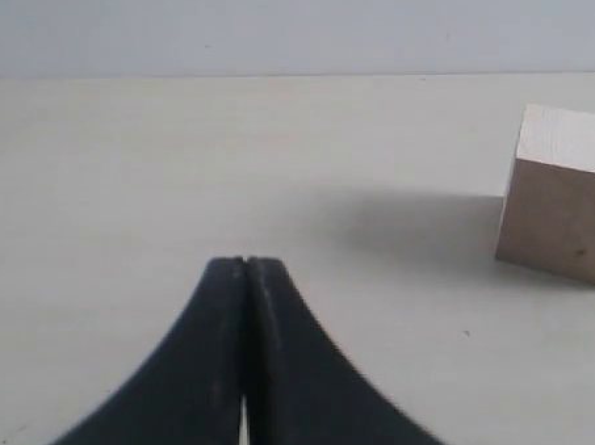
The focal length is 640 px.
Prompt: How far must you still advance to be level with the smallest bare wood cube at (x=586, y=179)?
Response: 9.8 inches

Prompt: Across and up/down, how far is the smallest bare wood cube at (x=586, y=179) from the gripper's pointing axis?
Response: Right by 7.8 inches / down by 3.5 inches

